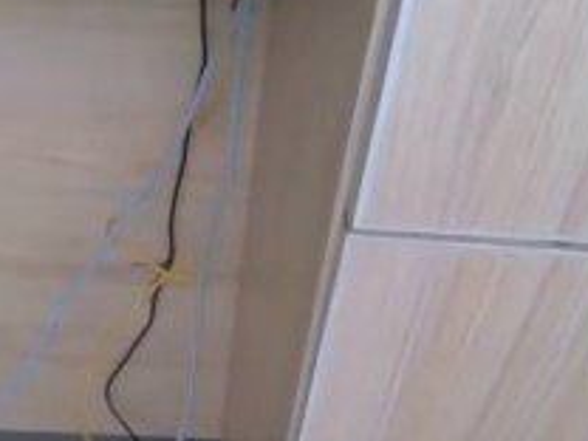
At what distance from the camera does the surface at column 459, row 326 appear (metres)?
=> 0.460 m
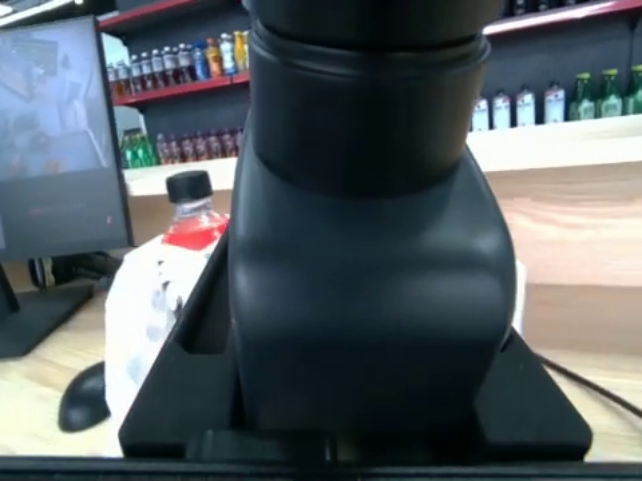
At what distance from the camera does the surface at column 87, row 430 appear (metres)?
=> 0.391 m
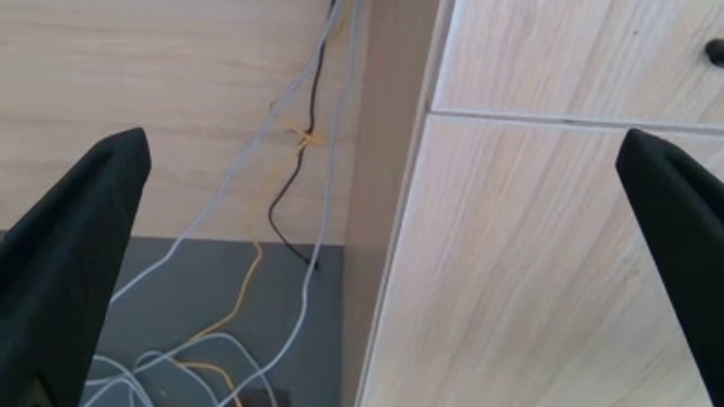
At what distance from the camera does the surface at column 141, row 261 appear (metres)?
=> 1.315 m
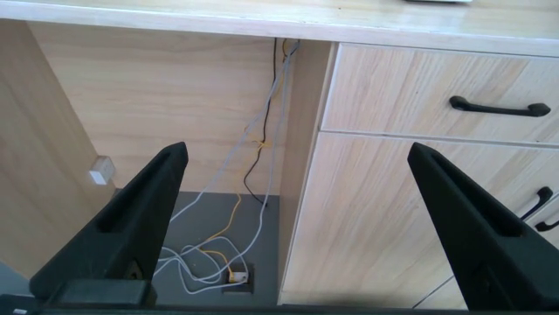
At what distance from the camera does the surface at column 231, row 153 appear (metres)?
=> 1.174 m
